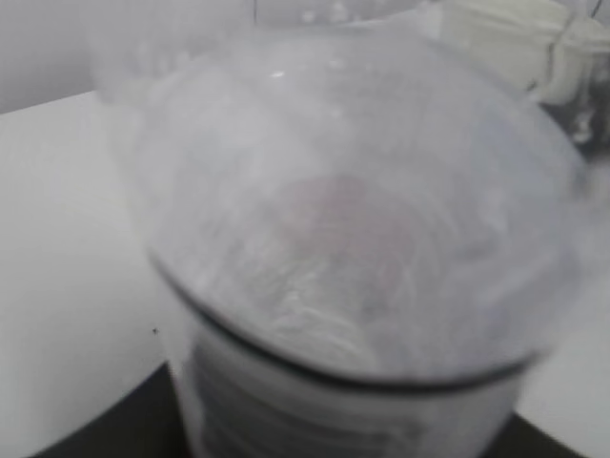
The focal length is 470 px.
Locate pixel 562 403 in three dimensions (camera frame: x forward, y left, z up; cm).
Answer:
(18.4, -9.9, -7.3)

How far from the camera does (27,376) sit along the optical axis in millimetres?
152

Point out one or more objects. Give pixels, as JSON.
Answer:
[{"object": "bottle", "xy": [362, 248]}]

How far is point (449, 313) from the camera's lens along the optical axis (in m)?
0.230

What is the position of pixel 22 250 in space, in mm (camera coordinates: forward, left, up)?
(192, 116, -14)

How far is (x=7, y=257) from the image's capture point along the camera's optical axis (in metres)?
0.187

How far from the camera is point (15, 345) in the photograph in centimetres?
15.9

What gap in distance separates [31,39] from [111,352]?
0.250 meters

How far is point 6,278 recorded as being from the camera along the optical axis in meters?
0.179

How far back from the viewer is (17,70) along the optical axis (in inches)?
12.05

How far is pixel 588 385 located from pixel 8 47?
0.374m

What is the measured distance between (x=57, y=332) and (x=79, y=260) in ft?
0.121

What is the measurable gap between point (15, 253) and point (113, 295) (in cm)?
4.5

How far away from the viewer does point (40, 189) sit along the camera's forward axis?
22.4 cm

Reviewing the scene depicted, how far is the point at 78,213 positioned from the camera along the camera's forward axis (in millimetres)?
216
